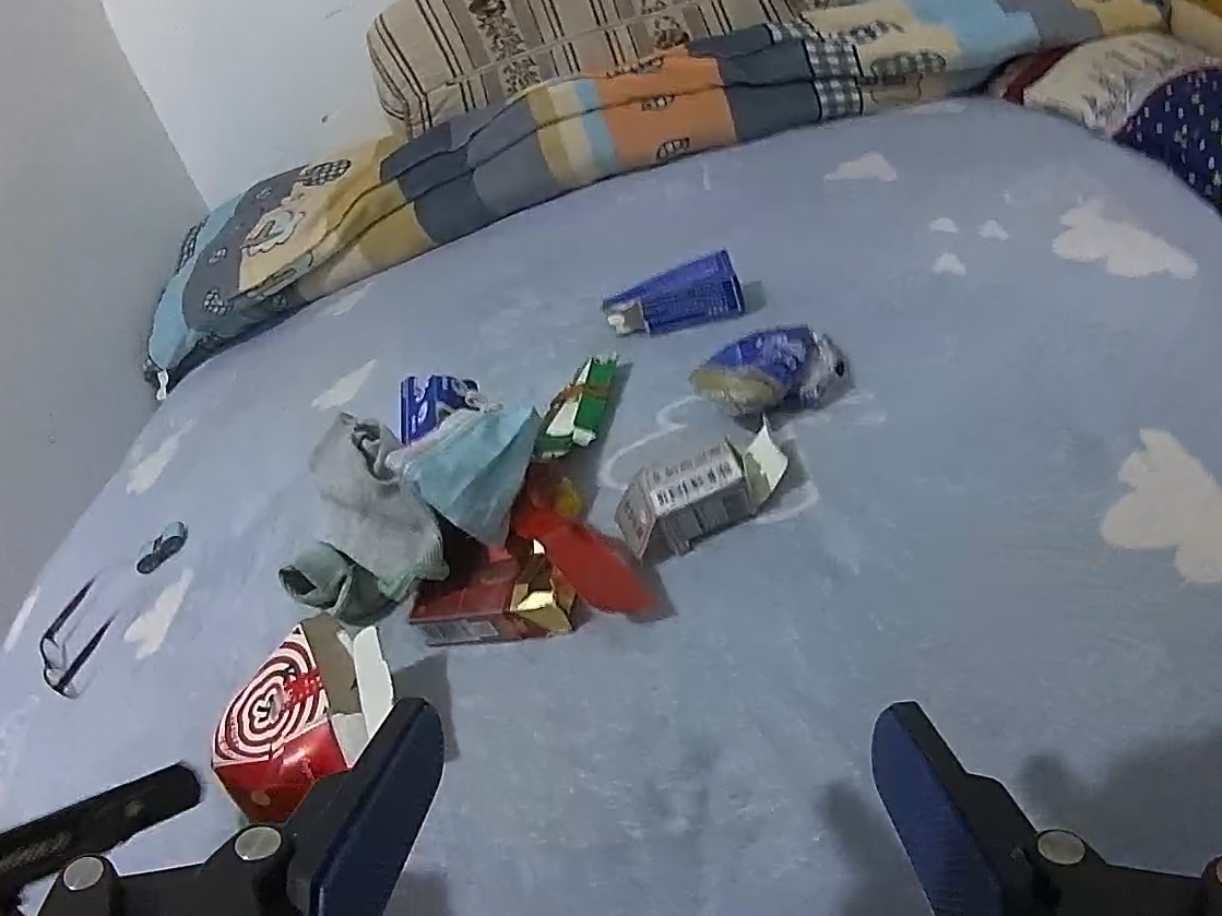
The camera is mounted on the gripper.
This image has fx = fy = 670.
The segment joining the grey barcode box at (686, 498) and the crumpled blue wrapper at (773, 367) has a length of 4.0 in.
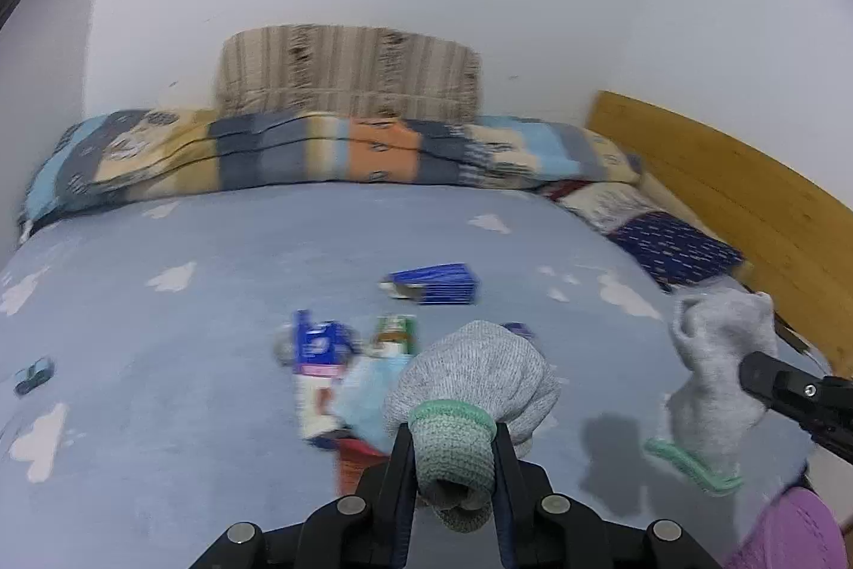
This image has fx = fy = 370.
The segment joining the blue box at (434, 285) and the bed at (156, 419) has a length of 13.0 in.
